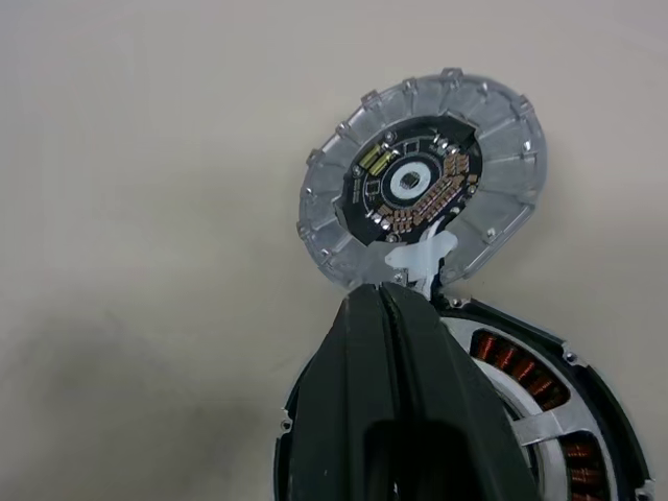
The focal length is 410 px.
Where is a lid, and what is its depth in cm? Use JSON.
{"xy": [423, 183], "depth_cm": 13.5}
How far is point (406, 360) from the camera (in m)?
0.07
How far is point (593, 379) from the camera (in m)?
0.11
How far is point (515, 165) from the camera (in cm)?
12.0
